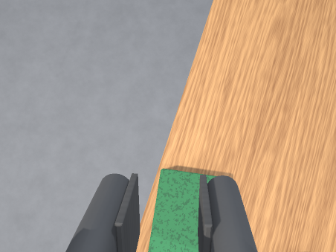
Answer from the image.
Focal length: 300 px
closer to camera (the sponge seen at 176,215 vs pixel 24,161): sponge seen at 176,215
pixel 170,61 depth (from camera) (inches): 45.4
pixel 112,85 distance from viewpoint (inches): 44.9
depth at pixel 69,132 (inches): 43.9
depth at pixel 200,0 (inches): 46.9
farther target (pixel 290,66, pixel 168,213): pixel 290,66
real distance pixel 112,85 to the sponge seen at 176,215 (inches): 33.6
